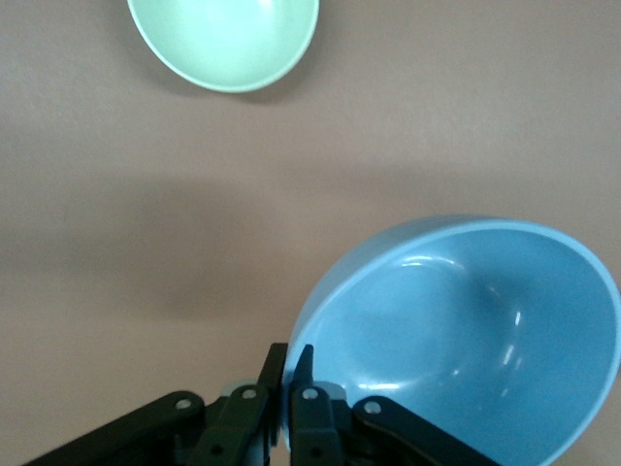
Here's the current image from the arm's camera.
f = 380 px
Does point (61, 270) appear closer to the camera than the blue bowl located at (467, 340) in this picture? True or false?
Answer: False.
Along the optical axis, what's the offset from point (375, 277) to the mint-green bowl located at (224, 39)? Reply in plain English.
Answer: 13.2cm farther.
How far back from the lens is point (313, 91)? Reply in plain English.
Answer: I'd estimate 34.7cm.
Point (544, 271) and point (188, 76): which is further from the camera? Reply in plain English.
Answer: My answer is point (188, 76).
